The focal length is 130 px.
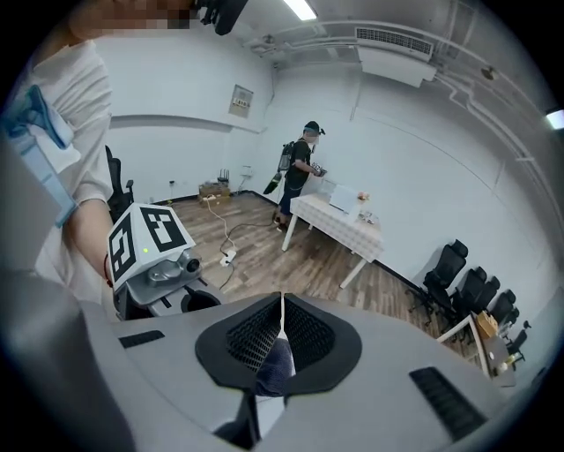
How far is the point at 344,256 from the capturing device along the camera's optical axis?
1.99 metres

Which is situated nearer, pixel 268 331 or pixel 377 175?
pixel 268 331

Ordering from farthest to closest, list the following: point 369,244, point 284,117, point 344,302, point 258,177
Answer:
point 258,177 → point 284,117 → point 344,302 → point 369,244

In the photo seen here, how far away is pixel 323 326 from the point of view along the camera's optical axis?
0.242 feet

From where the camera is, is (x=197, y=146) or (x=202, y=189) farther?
(x=202, y=189)

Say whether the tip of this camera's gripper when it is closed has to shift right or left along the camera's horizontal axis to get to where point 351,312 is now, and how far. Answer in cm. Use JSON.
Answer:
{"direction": "right", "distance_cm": 5.5}

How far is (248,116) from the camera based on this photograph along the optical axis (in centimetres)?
211.7

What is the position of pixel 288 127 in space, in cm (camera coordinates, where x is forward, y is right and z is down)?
(218.2, 11.1, -190.9)

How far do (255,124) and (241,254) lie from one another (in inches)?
101.08

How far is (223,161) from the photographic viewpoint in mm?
2309

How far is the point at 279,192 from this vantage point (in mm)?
2695

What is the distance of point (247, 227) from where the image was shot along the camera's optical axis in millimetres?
1983

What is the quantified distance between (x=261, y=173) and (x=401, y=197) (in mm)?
2679

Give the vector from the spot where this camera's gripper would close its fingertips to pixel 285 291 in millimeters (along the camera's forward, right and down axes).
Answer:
(1161, 39, 583)

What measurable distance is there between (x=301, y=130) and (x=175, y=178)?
2.34 meters

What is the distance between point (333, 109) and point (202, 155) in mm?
2341

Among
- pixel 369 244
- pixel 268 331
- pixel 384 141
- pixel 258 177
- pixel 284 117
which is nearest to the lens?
pixel 268 331

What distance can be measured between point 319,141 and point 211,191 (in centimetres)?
209.1

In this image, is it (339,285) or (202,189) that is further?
(202,189)

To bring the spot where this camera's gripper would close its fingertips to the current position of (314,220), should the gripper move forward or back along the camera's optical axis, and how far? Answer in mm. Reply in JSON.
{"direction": "forward", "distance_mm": 1249}

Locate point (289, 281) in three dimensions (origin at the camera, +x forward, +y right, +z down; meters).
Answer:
(1.387, 0.073, 0.570)

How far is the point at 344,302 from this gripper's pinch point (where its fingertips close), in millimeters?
1562

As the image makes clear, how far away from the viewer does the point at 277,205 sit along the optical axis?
111.26 inches

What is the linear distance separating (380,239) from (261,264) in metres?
1.26

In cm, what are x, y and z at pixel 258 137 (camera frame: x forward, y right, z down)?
(256.7, -52.6, -198.8)

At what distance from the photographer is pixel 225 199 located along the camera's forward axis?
95.48 inches

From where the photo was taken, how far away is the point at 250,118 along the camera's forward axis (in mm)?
2163
